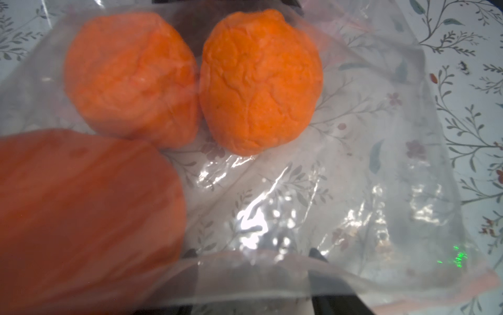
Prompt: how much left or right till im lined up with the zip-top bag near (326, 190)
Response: right by 54 millimetres

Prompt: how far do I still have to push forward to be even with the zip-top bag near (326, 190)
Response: about 41 millimetres

